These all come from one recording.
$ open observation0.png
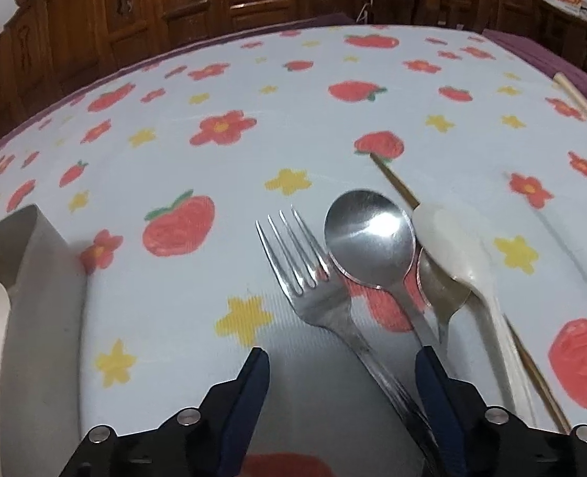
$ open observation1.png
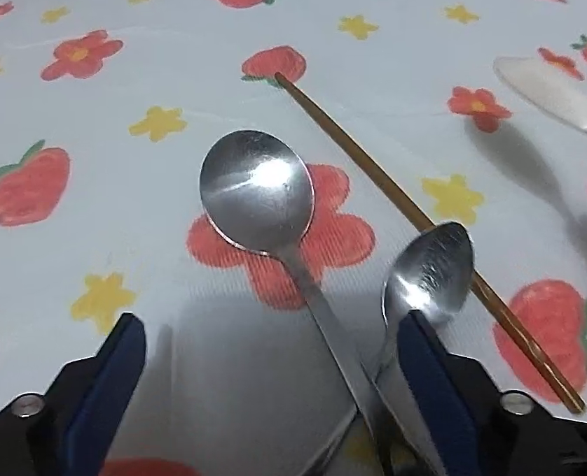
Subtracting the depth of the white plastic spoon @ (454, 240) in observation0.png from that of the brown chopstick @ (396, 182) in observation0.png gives 5.3 centimetres.
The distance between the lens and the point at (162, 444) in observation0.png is 6.3 centimetres.
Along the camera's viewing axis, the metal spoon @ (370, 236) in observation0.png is 14.8 centimetres out.
